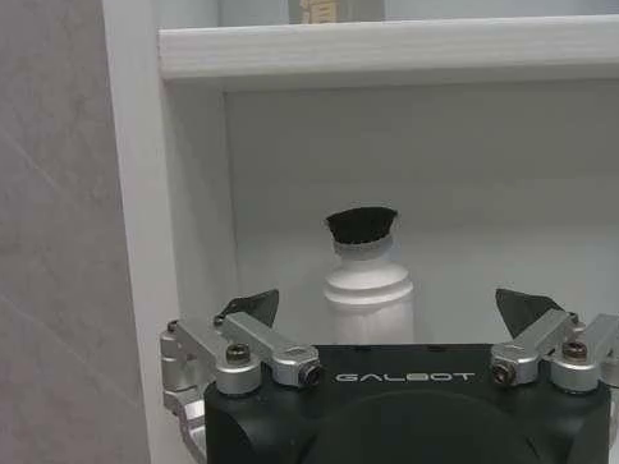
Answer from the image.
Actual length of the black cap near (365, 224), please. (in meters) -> 0.028 meters or so.
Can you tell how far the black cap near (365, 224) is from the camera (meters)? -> About 0.216 meters from the camera.
